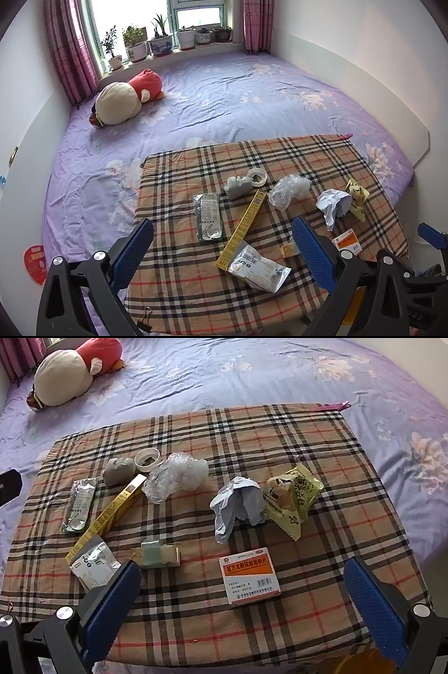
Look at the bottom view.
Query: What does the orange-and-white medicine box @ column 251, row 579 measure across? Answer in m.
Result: approx. 0.050 m
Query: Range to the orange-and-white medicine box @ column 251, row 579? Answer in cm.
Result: approx. 22.3 cm
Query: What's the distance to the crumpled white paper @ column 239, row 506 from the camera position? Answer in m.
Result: approx. 0.261 m
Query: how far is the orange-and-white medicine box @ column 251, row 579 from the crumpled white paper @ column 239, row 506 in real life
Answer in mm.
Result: approx. 79 mm
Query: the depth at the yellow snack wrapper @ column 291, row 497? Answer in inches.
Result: approx. 9.8 in
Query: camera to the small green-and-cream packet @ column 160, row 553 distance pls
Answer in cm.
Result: approx. 23.3 cm
